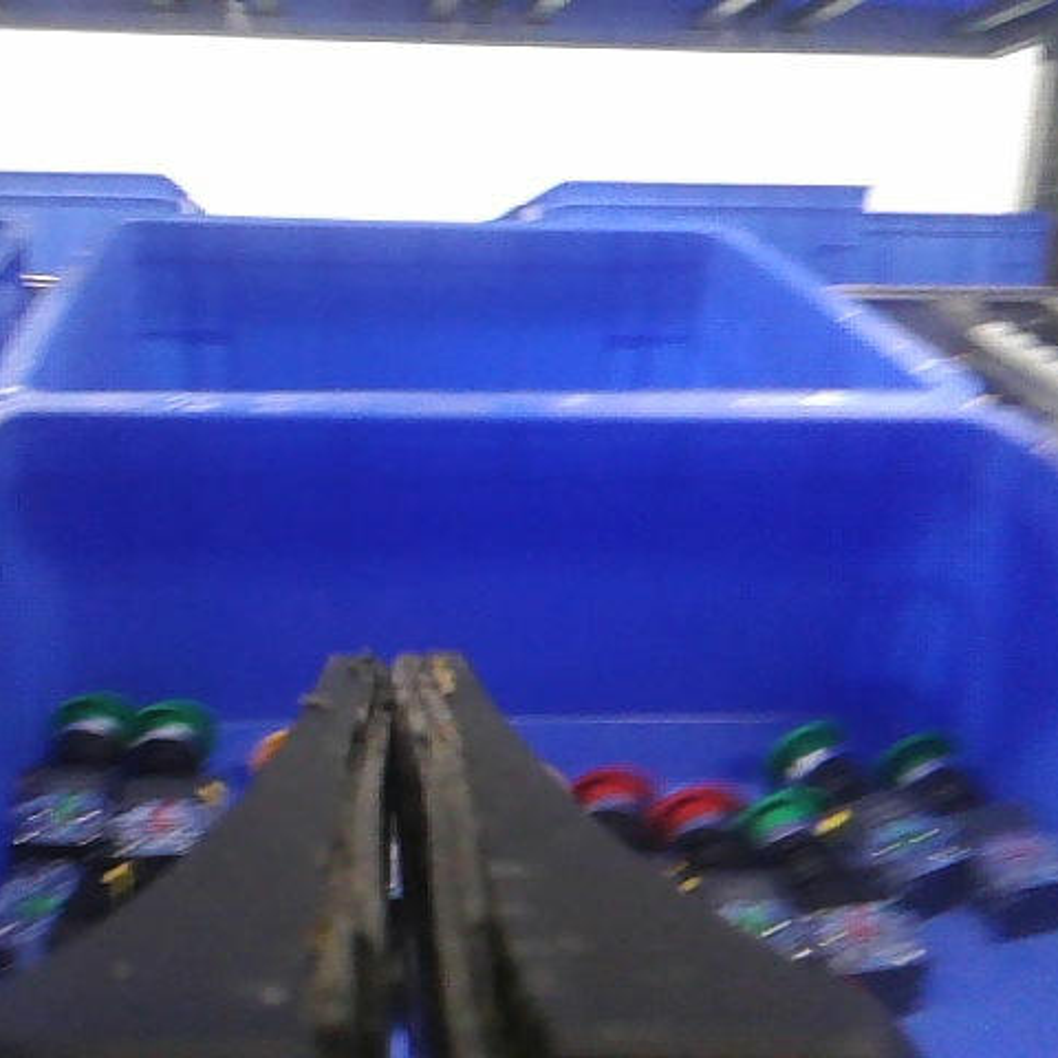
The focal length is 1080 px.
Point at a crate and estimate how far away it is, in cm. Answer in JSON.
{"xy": [212, 303], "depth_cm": 70.8}
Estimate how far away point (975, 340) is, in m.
1.07
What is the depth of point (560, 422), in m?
0.43
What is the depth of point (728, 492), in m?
0.46
